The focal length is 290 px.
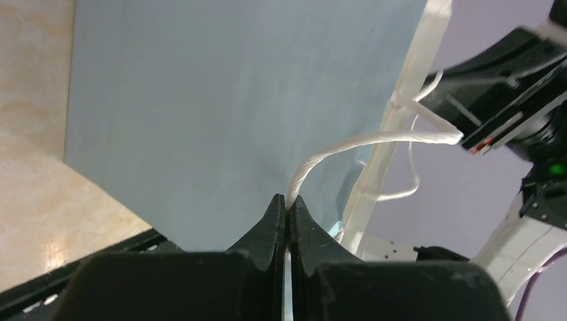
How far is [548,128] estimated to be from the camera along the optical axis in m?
0.267

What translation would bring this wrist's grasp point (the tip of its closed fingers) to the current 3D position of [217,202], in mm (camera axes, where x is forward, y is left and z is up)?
(49, 49, -10)

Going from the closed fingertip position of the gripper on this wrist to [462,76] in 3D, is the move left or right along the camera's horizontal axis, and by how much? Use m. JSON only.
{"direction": "right", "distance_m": 0.150}

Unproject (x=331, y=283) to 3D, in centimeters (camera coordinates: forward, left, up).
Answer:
(3.3, -0.5, -1.4)

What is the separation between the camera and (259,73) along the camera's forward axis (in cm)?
17.4

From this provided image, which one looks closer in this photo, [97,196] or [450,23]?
[97,196]

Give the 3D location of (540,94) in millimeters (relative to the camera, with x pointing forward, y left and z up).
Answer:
(238, -210, 55)

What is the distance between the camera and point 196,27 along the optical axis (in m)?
0.187

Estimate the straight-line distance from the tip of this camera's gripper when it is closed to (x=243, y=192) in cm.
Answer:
5.1

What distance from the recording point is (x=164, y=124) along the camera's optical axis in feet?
0.689

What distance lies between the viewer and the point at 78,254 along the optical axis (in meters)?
0.324

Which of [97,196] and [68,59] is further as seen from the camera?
[97,196]

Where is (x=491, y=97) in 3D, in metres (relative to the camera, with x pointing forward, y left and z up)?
(0.248, -0.177, 0.055)

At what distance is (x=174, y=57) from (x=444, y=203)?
2.533 feet

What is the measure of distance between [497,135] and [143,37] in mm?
301

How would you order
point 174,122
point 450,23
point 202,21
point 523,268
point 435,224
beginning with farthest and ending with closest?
point 435,224, point 450,23, point 523,268, point 174,122, point 202,21

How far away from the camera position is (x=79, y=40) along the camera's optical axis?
0.242 meters

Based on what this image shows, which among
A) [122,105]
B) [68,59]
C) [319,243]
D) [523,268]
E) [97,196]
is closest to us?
[319,243]

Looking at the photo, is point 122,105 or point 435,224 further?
point 435,224

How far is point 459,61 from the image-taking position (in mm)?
697

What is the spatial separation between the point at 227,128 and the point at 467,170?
732mm

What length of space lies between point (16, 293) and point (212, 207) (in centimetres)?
25.2

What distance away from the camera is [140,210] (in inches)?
9.15

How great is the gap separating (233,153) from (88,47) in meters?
0.165

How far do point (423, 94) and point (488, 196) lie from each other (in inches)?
24.63

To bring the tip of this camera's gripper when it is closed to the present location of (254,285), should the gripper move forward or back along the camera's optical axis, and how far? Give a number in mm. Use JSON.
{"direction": "back", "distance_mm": 108}

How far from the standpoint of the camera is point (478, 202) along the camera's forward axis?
722 mm
